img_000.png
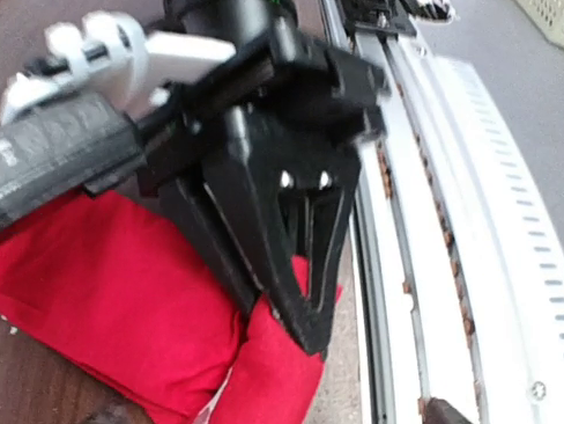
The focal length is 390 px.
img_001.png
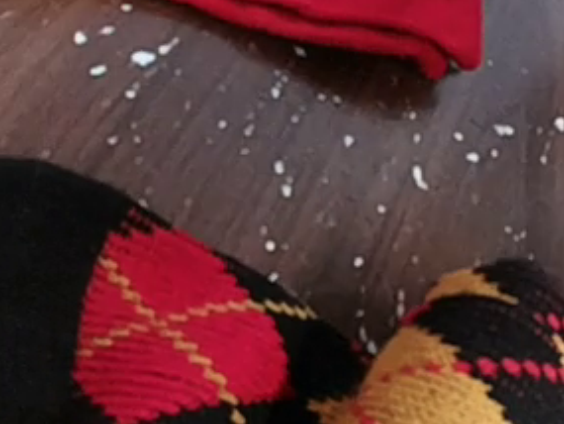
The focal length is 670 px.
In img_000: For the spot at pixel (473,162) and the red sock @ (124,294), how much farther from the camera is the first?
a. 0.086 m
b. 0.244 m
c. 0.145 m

a

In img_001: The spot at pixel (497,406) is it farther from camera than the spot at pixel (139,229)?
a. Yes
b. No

b

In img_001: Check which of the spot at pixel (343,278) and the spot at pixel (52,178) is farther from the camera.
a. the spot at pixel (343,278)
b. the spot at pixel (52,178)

a

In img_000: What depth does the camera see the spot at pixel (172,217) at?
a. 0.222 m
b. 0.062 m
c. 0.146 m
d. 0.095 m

c

